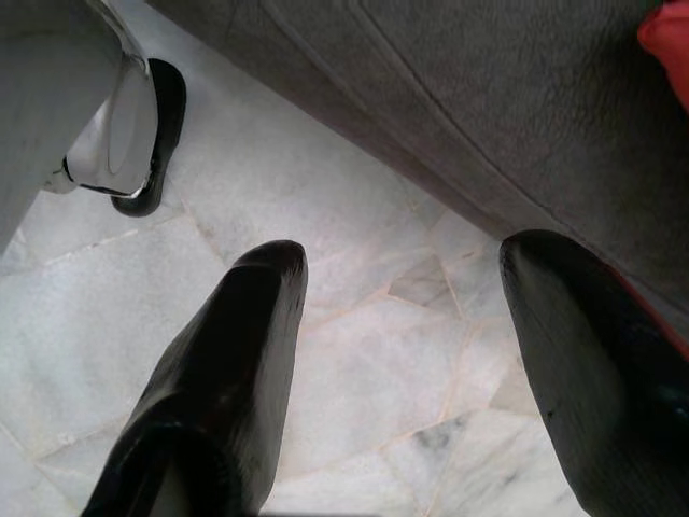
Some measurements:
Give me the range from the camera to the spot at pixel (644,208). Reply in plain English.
10.7 inches, roughly.
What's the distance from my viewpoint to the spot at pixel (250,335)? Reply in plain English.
Looks like 2.4 inches.
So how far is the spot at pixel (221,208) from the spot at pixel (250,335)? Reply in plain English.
It comes to 22.0 inches.
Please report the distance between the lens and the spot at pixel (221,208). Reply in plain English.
That's 23.4 inches.
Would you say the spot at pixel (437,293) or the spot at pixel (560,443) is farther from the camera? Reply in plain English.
the spot at pixel (437,293)
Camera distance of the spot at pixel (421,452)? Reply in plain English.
I'd estimate 31.3 inches.
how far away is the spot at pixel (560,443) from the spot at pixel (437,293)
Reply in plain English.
That's roughly 25.9 inches.
